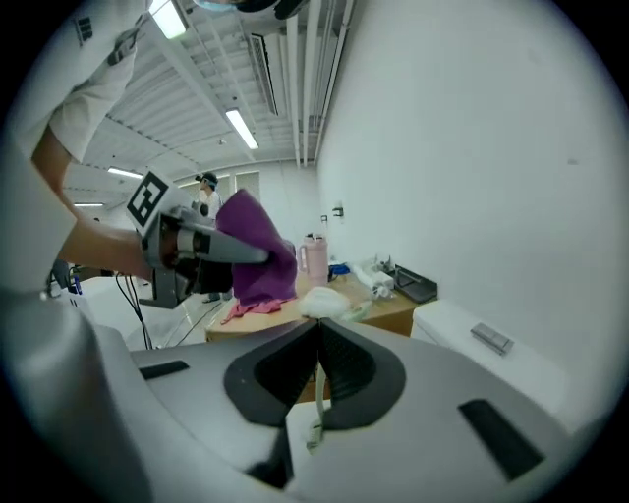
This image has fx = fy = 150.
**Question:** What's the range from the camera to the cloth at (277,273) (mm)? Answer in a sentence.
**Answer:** By my estimate, the cloth at (277,273) is 147mm from the camera.

